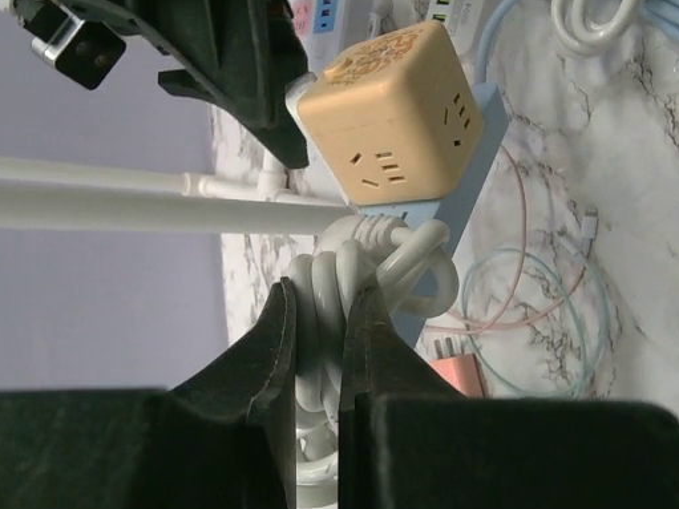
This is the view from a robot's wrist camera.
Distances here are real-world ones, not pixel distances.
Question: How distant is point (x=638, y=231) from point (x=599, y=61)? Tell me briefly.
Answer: Straight line: 11.3 cm.

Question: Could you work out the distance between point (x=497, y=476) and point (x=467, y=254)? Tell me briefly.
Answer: approx 39.7 cm

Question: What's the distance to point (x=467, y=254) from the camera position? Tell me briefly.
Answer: Around 41.8 cm.

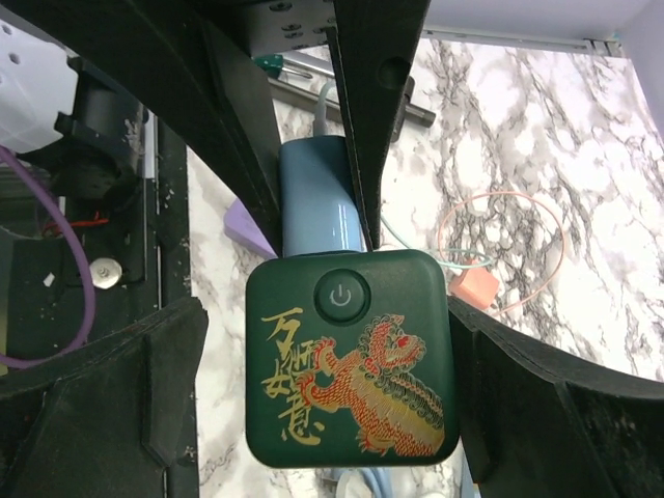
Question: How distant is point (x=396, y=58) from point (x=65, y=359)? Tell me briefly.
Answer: Straight line: 10.1 cm.

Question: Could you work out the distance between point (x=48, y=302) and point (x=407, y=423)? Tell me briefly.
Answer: approx 38.8 cm

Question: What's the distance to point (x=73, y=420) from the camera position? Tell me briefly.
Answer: Around 7.3 cm.

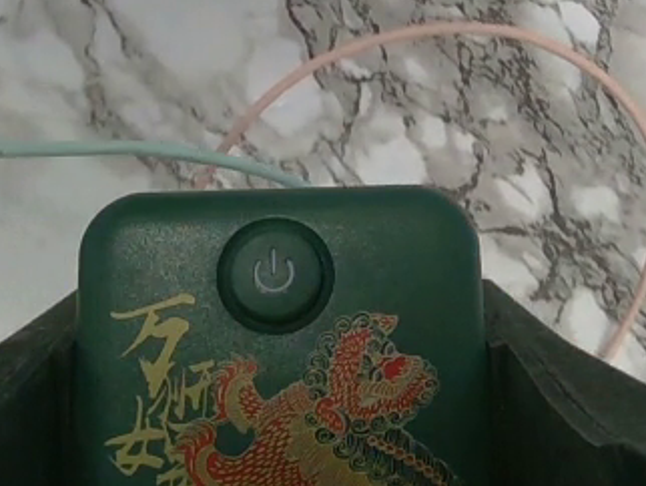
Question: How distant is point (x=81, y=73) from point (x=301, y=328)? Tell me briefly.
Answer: Straight line: 18.8 cm.

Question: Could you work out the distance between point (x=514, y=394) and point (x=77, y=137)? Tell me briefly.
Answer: approx 19.8 cm

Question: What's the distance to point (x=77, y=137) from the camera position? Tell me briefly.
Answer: Around 26.1 cm.

